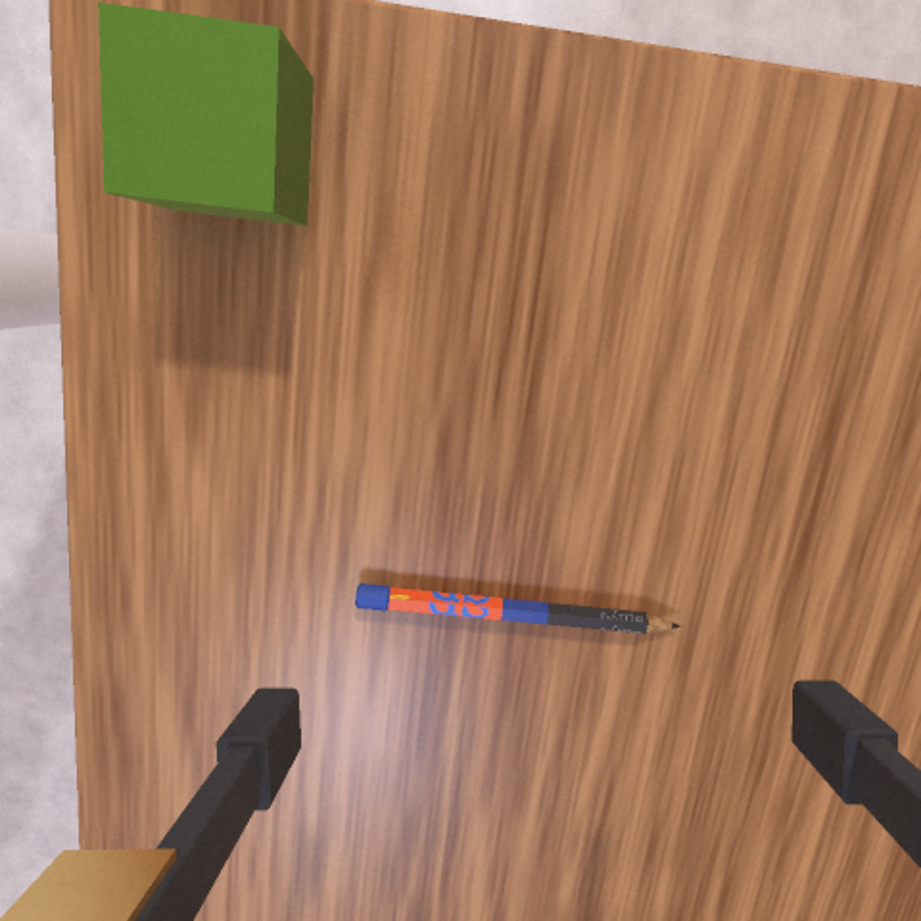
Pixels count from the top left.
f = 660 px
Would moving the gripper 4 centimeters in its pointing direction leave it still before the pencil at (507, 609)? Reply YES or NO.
YES
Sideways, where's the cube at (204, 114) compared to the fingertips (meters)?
With respect to the gripper tips, the lateral displacement of the cube at (204, 114) is 0.082 meters to the left.
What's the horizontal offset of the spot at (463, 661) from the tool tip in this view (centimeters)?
Measured sideways from the fingers, the position of the spot at (463, 661) is 2.1 centimeters to the left.
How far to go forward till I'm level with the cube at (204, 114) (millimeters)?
To be level with the cube at (204, 114), the gripper must still advance 40 millimeters.
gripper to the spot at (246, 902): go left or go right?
From the hand's current position, the spot at (246, 902) is to the left.
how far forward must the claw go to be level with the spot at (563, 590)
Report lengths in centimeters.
Looking down the gripper's axis, the fingertips are behind the spot at (563, 590) by 11.2 centimeters.
